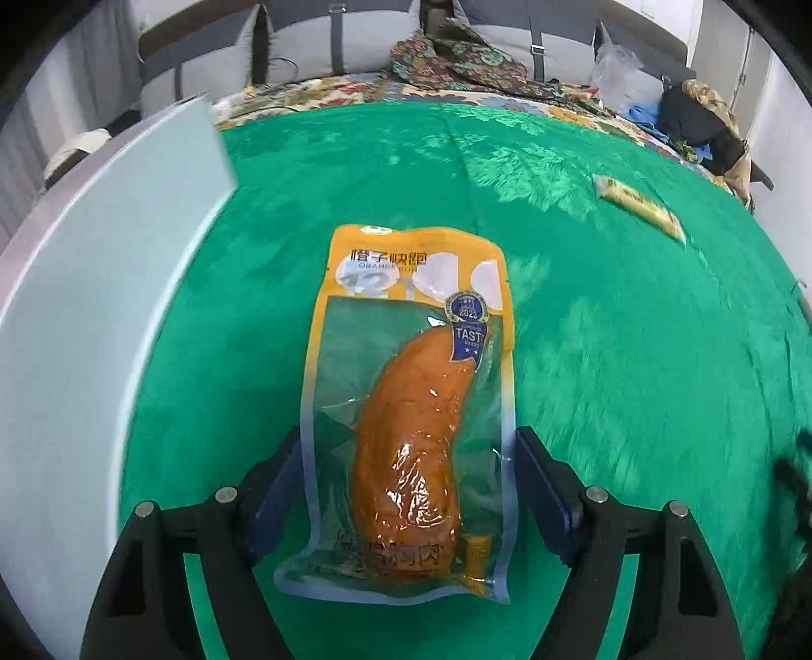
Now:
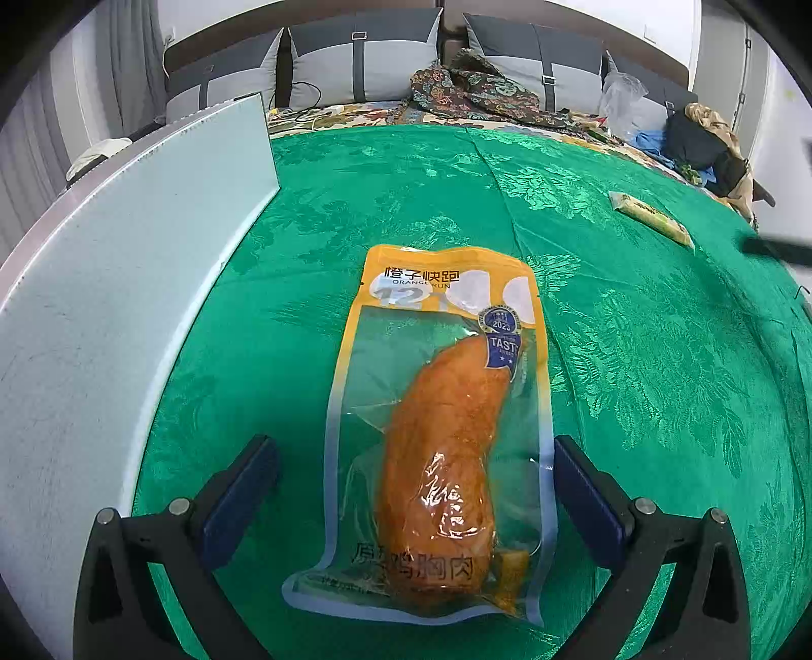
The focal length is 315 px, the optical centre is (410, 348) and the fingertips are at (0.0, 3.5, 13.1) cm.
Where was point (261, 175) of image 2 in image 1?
[213, 176]
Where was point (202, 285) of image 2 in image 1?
[169, 283]
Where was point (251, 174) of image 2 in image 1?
[204, 175]
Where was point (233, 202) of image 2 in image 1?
[190, 200]
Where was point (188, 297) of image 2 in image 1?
[157, 297]
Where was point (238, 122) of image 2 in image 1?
[188, 125]
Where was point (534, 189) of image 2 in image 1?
[506, 175]
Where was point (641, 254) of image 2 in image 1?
[623, 248]
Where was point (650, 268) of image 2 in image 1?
[632, 262]
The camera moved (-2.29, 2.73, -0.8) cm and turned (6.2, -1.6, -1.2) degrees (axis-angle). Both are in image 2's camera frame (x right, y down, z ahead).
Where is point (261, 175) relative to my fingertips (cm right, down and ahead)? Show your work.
In image 1: (213, 176)
Lens distortion: too large to triangulate
Depth by eye ≈ 20.9 cm
Right of the camera ≈ -12.3 cm
Down from the camera ≈ -14.3 cm
From the fingertips = (right, down, depth) − fingertips = (-12.3, -14.3, 20.9) − (0.0, 3.5, 13.1) = (-12.3, -17.8, 7.8) cm
Between the fingers? no
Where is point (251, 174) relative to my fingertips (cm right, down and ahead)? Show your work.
In image 1: (204, 175)
Lens distortion: too large to triangulate
Depth by eye ≈ 19.6 cm
Right of the camera ≈ -12.4 cm
Down from the camera ≈ -13.7 cm
From the fingertips = (right, down, depth) − fingertips = (-12.4, -13.7, 19.6) − (0.0, 3.5, 13.1) = (-12.4, -17.2, 6.5) cm
Between the fingers? no
